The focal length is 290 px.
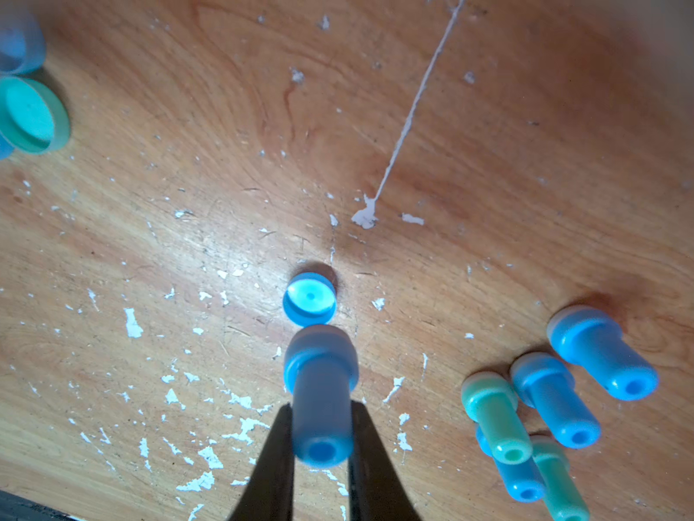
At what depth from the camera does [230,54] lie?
0.103 m

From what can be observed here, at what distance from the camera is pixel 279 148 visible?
117 millimetres

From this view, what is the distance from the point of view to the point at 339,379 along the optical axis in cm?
8.9

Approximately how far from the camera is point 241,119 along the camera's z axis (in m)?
0.112

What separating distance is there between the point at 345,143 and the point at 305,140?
0.053 feet

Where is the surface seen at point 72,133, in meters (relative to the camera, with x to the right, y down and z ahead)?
(-0.116, -0.050, 0.113)

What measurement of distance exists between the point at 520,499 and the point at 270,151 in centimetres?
19.4

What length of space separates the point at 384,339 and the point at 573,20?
0.138 metres

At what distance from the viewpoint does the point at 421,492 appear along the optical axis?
215 mm

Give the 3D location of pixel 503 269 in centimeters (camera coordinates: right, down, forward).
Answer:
(7.1, 0.4, 14.1)

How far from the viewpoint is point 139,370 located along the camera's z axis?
0.168 metres

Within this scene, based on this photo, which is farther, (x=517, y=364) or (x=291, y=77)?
(x=517, y=364)

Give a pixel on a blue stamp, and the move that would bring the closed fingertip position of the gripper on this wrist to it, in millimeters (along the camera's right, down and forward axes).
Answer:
(319, 361), offset (-1, -19, -3)

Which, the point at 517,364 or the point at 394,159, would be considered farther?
the point at 517,364

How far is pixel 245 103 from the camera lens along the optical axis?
110mm

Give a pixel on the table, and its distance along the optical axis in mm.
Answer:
(523, 135), 117 mm

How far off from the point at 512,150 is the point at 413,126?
0.130 feet

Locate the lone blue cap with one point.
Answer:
(310, 301)

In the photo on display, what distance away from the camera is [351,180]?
4.85 inches

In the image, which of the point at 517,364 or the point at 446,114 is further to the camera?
the point at 517,364
